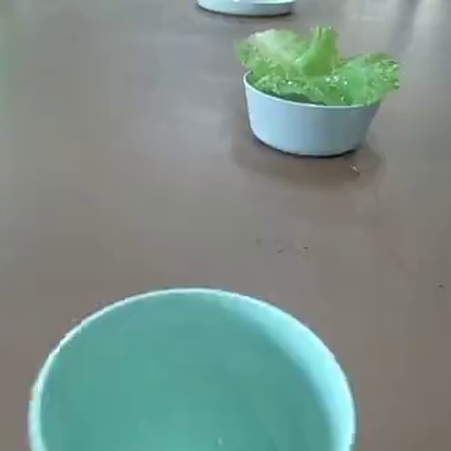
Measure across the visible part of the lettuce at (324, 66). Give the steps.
True size ≈ 12.9 cm
Edge pixels: (246, 66), (398, 66)
Size in pixels = 398 - 246 = 152 px
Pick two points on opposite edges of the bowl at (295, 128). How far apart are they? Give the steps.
True size ≈ 10.0 cm
Edge pixels: (247, 110), (365, 134)
Size in pixels = sqrt((365 - 247)^2 + (134 - 110)^2) = 120 px
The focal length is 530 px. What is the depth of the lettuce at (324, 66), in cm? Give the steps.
Distance = focal length * true size / size in pixels = 530 * 12.9 / 152 = 45.0 cm
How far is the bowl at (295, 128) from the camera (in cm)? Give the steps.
Distance = focal length * true size / size in pixels = 530 * 10.0 / 120 = 44.2 cm
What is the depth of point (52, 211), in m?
0.35
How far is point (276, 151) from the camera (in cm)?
44.2
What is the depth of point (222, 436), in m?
0.18
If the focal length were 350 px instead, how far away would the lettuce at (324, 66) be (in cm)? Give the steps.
Distance = focal length * true size / size in pixels = 350 * 12.9 / 152 = 29.7 cm
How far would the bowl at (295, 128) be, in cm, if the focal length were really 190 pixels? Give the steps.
Distance = focal length * true size / size in pixels = 190 * 10.0 / 120 = 15.8 cm
